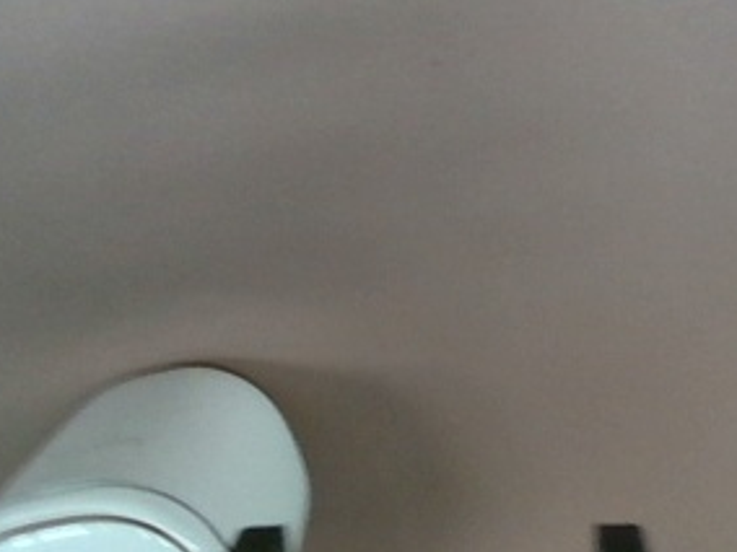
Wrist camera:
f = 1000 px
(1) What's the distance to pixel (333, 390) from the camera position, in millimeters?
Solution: About 555 millimeters.
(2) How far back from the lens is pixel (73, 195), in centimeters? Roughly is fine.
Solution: About 53 centimeters.
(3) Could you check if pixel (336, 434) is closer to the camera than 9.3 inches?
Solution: No.
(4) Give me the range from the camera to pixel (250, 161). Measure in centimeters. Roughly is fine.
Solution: About 51 centimeters.
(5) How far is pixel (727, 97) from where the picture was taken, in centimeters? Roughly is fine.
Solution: About 45 centimeters.
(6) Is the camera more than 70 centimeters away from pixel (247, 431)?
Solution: No.
